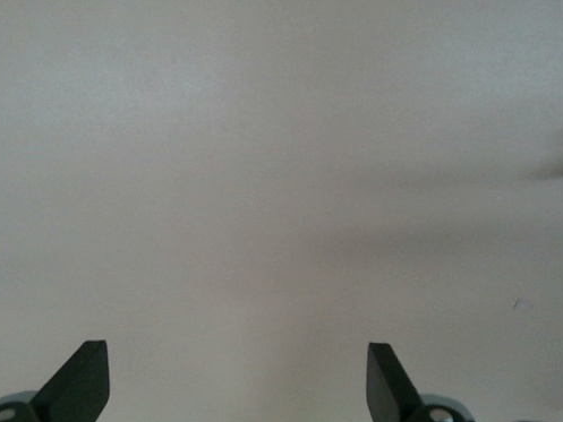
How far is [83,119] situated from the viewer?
0.585 meters

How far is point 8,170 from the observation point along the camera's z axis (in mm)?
598

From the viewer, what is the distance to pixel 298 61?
0.573 m

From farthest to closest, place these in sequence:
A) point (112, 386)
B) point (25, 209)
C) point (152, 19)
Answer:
point (112, 386) > point (25, 209) > point (152, 19)

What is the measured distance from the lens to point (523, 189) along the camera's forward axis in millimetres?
608

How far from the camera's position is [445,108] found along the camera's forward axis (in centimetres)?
58.6

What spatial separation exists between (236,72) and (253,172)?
0.134 metres

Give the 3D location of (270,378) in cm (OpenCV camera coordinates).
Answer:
(-1.7, 25.1, 66.1)

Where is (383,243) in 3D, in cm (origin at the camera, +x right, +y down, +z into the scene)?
(14.2, 4.6, 62.2)

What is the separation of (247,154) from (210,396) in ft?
1.218

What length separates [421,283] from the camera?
633 mm

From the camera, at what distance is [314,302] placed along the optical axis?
2.092 ft

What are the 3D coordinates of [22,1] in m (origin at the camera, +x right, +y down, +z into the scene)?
(-0.341, -0.276, 0.555)

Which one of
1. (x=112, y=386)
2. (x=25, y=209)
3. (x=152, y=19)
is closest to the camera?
(x=152, y=19)

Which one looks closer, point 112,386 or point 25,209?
point 25,209

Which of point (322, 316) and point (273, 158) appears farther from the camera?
point (322, 316)

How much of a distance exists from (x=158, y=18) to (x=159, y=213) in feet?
0.852

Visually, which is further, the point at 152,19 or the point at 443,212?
the point at 443,212

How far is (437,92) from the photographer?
0.582m

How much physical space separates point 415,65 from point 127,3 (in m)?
0.384

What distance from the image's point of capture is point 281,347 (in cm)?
65.1

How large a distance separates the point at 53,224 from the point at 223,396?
35.8cm

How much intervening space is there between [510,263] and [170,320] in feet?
1.619
